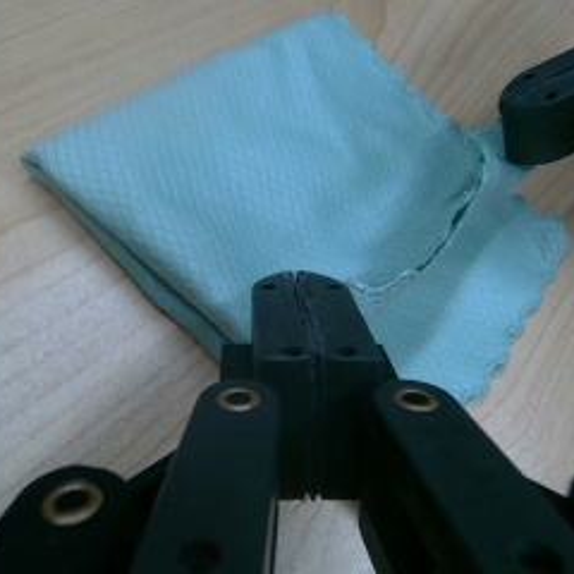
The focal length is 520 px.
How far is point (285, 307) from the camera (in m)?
0.10
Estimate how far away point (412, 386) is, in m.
0.07
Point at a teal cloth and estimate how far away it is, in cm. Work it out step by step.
Location: (281, 163)
Edges: (148, 92), (509, 349)
Size in pixels = √((509 − 148)² + (349 − 92)²) = 443 px
True size ≈ 13.1 cm
Distance from the camera = focal length × true size / size in pixels = 520 × 13.1 / 443 = 15.4 cm
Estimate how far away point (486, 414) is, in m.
0.13
